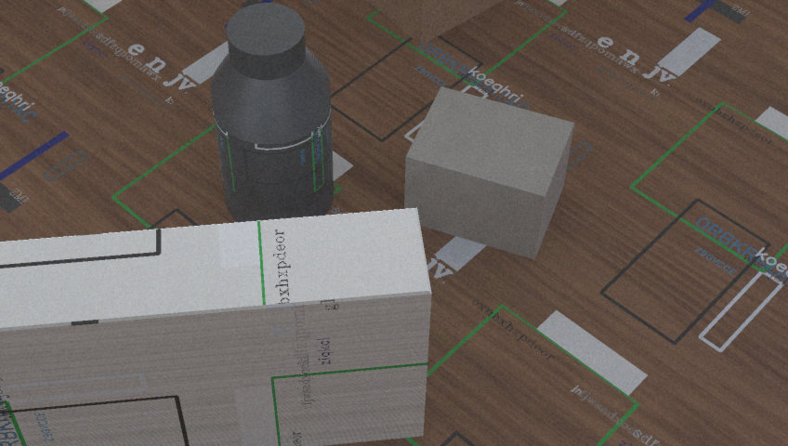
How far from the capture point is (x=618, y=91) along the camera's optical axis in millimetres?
617

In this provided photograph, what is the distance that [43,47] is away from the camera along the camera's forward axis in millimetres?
631

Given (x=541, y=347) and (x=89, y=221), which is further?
(x=89, y=221)

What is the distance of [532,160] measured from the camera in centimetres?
53.2

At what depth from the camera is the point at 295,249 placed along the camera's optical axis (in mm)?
434

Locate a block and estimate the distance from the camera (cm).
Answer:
(487,171), 52.8 cm

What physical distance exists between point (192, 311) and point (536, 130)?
0.621 ft

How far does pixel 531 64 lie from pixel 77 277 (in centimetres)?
28.2

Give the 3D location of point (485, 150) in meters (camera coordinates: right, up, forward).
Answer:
(0.038, 0.030, 0.535)

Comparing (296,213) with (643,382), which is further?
(296,213)

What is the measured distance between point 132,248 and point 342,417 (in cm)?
10.3

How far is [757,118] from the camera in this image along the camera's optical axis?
23.87 inches

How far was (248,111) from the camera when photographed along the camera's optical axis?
504 mm

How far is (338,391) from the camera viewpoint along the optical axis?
0.463 m

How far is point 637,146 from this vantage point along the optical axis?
1.949ft

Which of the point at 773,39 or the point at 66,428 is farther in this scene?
the point at 773,39

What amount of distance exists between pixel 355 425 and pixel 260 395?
0.043 metres

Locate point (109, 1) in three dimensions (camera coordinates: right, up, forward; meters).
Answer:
(-0.144, 0.112, 0.653)
